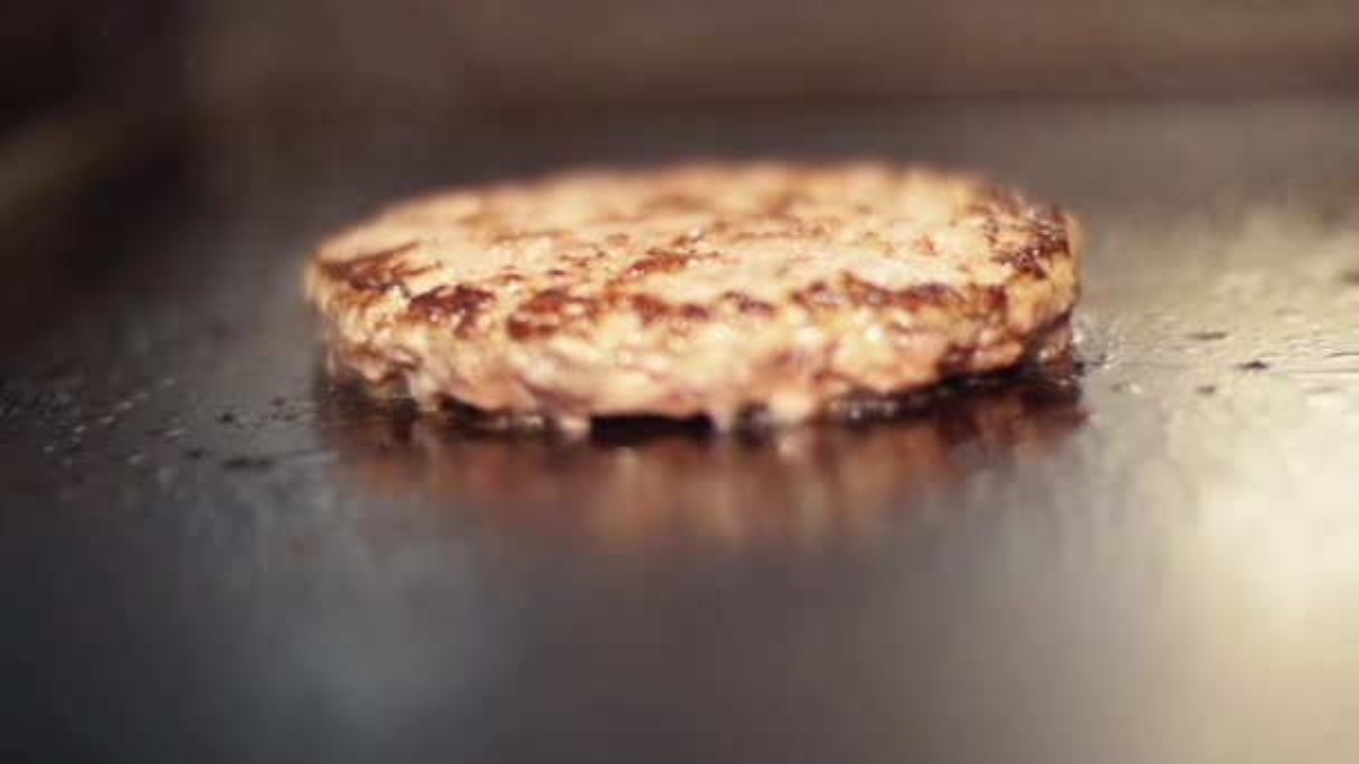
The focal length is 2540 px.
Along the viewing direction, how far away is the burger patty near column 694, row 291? Approximately 34 centimeters.
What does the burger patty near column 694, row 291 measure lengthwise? I make the burger patty near column 694, row 291 about 10 centimeters.
